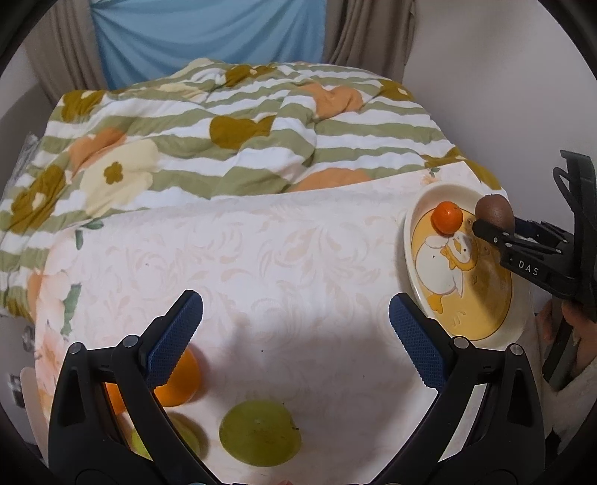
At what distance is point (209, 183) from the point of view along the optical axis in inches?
18.61

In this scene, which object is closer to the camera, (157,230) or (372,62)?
(157,230)

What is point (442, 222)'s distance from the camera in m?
0.208

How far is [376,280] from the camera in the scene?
19.9 centimetres

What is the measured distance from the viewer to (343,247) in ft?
0.707

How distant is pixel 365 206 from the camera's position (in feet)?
0.799

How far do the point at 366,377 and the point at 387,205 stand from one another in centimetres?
18.0

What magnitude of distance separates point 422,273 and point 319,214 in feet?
0.396

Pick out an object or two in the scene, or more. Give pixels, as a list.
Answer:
- green fruit (259, 436)

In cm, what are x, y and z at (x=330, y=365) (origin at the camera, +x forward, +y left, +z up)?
(15.9, -2.6, -10.9)

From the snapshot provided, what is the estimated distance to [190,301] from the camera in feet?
0.302

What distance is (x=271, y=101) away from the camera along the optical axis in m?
0.652

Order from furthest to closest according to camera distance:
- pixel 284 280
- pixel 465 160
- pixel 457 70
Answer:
pixel 457 70 → pixel 465 160 → pixel 284 280

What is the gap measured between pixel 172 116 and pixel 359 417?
81.9cm

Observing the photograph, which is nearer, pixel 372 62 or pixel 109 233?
pixel 109 233

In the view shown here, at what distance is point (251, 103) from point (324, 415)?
798 mm

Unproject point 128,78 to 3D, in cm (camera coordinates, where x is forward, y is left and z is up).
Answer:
(87.5, 102.3, 90.4)

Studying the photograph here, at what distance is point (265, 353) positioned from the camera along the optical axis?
16.2 centimetres
